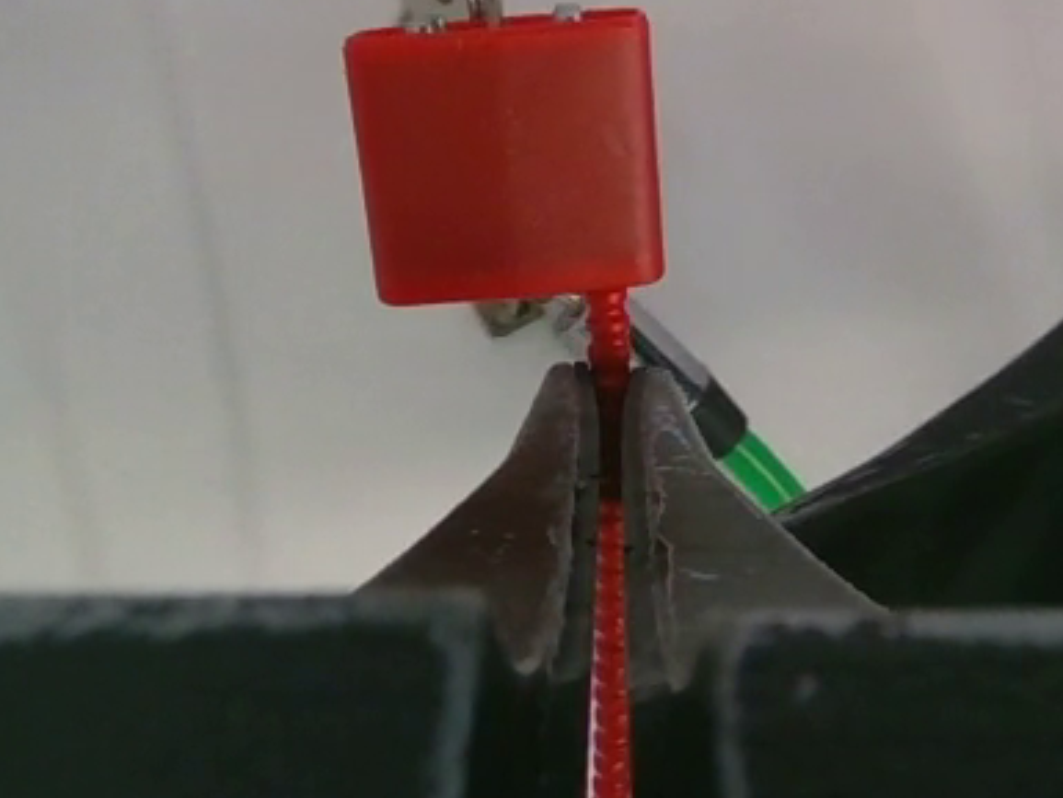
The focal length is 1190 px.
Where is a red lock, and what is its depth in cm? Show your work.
Pixel: (506, 111)
Endpoints: (363, 171), (654, 146)
Apparent span = sqrt((654 - 363)^2 + (171 - 146)^2) = 292 px
Real span: about 3.2 cm
Depth = focal length * real span / apparent span = 1190 * 3.2 / 292 = 13.0 cm
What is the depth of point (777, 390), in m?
0.366
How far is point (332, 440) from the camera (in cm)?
27.5
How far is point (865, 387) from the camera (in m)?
0.389
